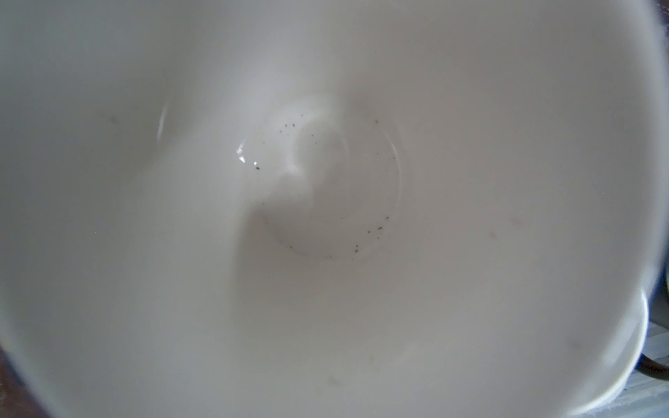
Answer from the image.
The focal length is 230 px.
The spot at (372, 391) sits 8.9cm from the camera.
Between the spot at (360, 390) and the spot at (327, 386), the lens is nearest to the spot at (327, 386).
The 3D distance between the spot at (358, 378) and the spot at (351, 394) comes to 3.6cm.
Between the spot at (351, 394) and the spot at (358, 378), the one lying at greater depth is the spot at (358, 378).
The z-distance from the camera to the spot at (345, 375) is 6.8cm.
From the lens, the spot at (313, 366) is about 9.7cm away.
